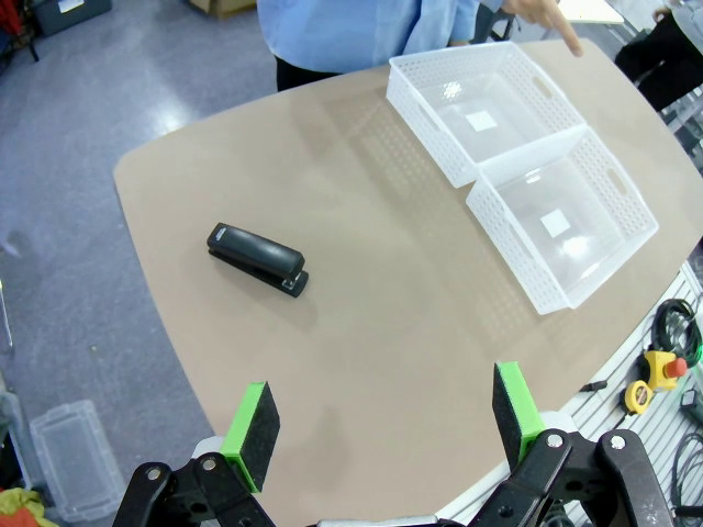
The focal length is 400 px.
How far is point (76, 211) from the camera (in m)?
1.38
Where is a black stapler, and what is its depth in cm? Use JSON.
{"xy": [277, 264], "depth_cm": 40.4}
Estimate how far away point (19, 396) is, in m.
1.07
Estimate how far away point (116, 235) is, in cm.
138.4
